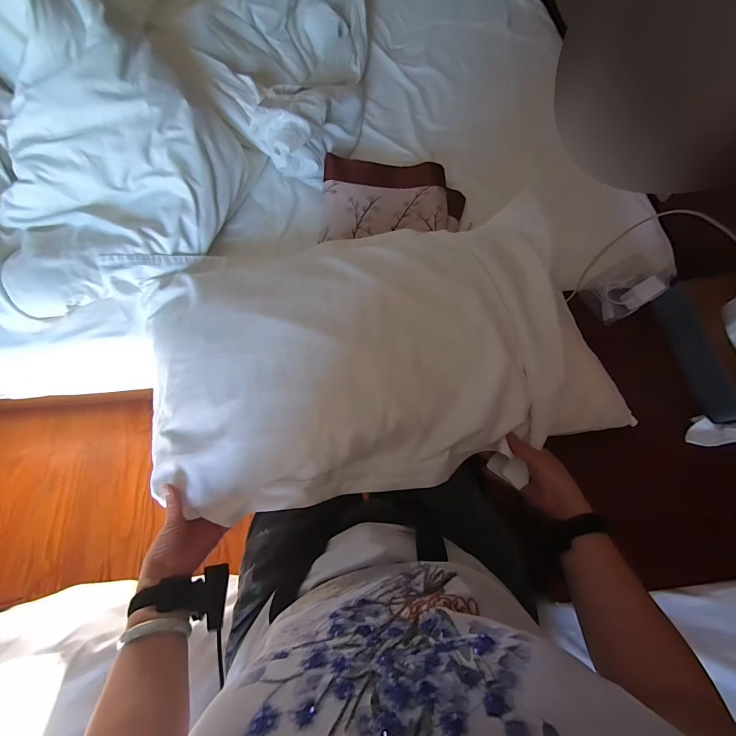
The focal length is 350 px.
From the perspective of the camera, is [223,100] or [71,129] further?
[223,100]

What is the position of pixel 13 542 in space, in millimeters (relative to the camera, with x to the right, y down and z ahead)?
(-948, 467, 926)

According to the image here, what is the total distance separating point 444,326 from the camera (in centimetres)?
47.9

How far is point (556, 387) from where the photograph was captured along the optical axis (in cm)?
48.4

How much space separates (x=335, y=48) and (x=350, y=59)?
0.041 m

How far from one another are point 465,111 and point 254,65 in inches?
19.58

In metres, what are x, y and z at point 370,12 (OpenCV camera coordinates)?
(0.009, -1.053, 1.026)

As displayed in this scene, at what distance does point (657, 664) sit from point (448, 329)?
1.285 feet

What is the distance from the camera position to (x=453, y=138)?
2.715ft

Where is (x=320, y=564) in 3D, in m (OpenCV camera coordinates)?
(-0.052, 0.215, 0.378)

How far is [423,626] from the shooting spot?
0.240 m

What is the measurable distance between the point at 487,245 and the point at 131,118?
24.01 inches

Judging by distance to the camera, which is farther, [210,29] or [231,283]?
[210,29]

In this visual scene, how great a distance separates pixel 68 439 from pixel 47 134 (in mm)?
857

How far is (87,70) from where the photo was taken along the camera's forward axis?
523 mm

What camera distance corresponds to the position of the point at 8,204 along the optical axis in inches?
22.40

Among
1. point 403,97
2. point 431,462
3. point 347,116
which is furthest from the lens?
point 403,97

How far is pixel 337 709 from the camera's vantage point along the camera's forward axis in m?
0.177

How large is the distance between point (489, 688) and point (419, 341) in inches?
14.04

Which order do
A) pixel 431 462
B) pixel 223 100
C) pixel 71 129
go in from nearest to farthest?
1. pixel 431 462
2. pixel 71 129
3. pixel 223 100

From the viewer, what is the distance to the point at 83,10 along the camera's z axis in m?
0.526

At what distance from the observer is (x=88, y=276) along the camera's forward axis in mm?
560

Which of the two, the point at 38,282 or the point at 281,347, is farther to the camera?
the point at 38,282
